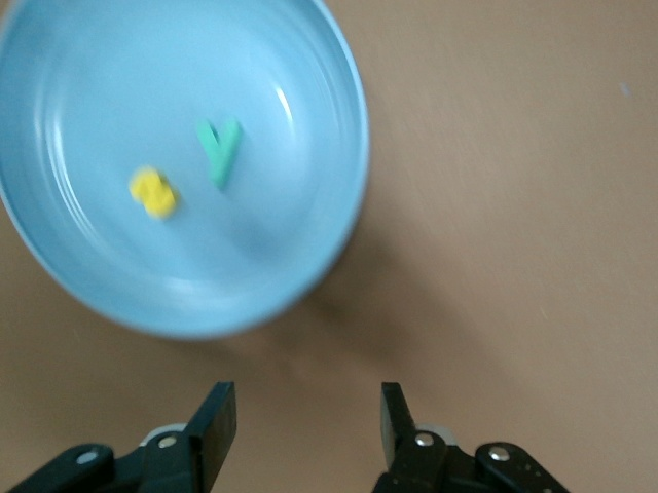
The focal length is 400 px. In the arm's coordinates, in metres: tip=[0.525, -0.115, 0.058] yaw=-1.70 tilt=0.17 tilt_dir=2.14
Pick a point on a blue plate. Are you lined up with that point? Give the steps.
Blue plate: at (110, 84)
Spot straight below the gripper: (329, 336)
Offset right in the picture ≈ -0.116 m
Offset up in the picture ≈ 0.141 m
Picture right, in the arm's axes = (cos(yaw), sin(yaw)) = (cos(-1.70), sin(-1.70)) = (-0.129, -0.992)
Picture up, in the arm's axes = (-sin(yaw), cos(yaw)) = (0.992, -0.129)
Move = offset right × picture right + offset up × picture up = -0.116 × (-0.129, -0.992) + 0.141 × (0.992, -0.129) = (0.155, 0.097) m
Target = tip + move = (0.525, -0.115) + (0.155, 0.097) = (0.680, -0.018) m
Length of the move = √(0.155² + 0.097²) = 0.183 m
Lined up (within 0.02 m)? 0.183 ≥ 0.02, so no
